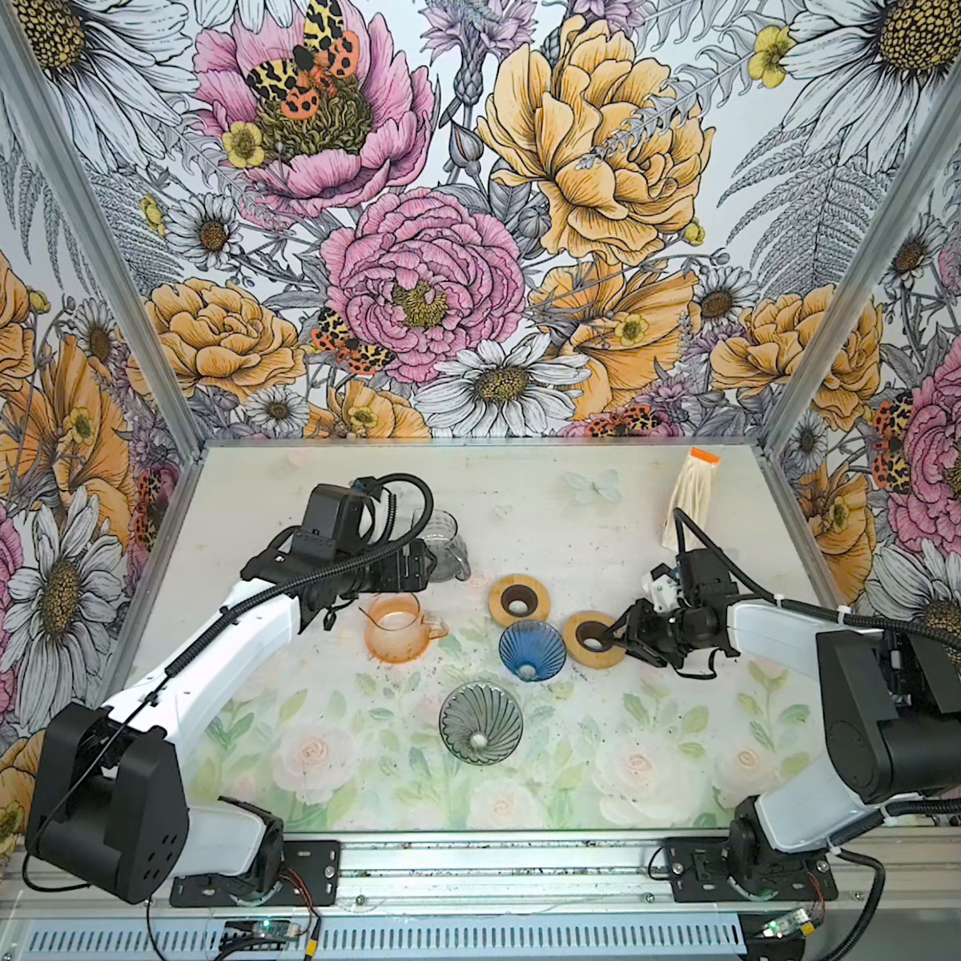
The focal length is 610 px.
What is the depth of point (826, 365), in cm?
110.1
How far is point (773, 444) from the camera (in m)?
1.263
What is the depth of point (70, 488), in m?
0.885
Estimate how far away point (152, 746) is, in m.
0.419
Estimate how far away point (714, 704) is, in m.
0.895
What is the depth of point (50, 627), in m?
0.845
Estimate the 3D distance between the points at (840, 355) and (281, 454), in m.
1.059
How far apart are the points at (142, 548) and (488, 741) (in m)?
0.708
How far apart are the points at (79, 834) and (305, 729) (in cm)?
46.4
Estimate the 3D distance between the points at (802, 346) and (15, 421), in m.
1.255
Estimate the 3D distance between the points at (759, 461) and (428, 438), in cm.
67.9
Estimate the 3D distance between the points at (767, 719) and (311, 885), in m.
0.660
